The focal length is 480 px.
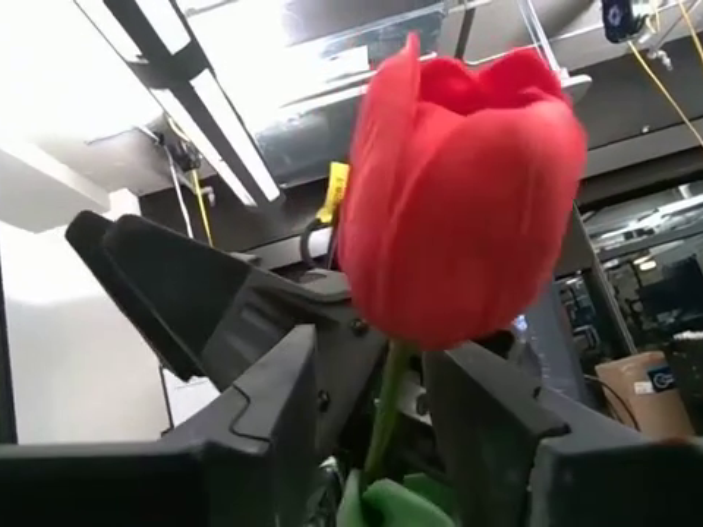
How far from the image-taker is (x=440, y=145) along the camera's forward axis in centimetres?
7.3

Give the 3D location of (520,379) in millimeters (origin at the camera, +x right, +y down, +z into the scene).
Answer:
(27, 19, 77)

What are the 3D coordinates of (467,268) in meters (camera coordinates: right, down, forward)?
(0.018, 0.001, 0.075)

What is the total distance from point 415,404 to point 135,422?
327.2cm

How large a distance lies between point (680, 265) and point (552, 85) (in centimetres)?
416.7

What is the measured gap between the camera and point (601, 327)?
10.680 ft

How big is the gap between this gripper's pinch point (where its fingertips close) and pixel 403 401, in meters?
0.036

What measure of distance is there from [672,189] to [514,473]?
433.0cm

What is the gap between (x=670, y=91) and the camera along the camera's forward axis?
3.573m

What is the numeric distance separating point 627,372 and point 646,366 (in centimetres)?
7.6

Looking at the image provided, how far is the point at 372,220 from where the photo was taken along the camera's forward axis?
79mm

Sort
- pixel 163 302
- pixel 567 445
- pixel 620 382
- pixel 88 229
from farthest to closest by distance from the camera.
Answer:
pixel 620 382
pixel 88 229
pixel 163 302
pixel 567 445

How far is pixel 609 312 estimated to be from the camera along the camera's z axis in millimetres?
3222

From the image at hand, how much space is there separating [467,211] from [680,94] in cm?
443.3

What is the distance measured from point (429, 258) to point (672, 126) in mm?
4303

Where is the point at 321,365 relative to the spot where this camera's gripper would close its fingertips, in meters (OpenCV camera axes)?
(-0.015, 0.011, 0.026)

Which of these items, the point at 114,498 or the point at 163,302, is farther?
the point at 163,302

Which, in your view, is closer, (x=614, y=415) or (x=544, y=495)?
(x=544, y=495)

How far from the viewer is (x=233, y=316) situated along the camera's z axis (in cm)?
13.5

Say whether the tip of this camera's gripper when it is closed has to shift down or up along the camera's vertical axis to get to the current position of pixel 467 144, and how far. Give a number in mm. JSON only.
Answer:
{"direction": "up", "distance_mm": 36}

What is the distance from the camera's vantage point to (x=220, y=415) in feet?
0.210

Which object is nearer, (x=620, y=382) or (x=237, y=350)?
(x=237, y=350)

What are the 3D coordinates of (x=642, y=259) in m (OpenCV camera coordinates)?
(2.133, -0.028, 3.544)

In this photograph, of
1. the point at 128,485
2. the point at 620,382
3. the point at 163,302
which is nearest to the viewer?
the point at 128,485

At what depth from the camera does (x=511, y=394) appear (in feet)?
0.236

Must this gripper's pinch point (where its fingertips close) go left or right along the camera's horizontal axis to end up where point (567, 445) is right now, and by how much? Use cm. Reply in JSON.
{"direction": "right", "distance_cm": 1.9}

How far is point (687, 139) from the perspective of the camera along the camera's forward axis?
3526 millimetres
